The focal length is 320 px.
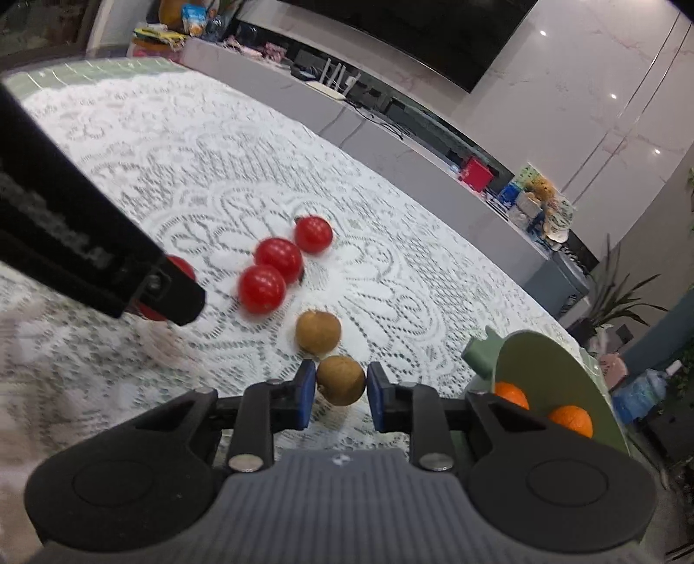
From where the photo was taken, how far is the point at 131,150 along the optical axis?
0.24 metres

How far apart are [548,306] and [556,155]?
806 mm

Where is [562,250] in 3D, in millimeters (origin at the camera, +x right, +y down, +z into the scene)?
(1226, -233, 1497)

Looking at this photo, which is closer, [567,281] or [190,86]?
[190,86]

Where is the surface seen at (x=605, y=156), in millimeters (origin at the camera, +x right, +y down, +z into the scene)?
(1416, -725, 1195)

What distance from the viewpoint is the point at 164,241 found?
7.68 inches

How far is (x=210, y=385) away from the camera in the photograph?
15.0 centimetres

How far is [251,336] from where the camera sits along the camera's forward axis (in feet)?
0.61

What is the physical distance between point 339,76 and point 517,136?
0.98m

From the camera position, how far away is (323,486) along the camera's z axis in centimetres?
4.8

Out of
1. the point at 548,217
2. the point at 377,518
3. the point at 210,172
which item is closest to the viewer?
the point at 377,518

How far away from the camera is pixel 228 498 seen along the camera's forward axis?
0.143 feet

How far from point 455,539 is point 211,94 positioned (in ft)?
1.93

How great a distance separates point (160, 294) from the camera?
0.09 m

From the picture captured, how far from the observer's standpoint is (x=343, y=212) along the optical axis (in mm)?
345

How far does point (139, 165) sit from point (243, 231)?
12.1 centimetres

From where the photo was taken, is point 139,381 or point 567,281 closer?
point 139,381

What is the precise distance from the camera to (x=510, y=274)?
1.48 m

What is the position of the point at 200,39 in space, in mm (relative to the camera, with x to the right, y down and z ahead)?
(-852, -1522, 1374)

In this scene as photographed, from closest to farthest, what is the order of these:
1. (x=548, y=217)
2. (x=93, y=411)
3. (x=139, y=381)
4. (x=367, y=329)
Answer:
(x=93, y=411)
(x=139, y=381)
(x=367, y=329)
(x=548, y=217)

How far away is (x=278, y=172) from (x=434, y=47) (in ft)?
4.78

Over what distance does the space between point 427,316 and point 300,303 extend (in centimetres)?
12.8

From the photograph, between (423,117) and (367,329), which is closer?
(367,329)
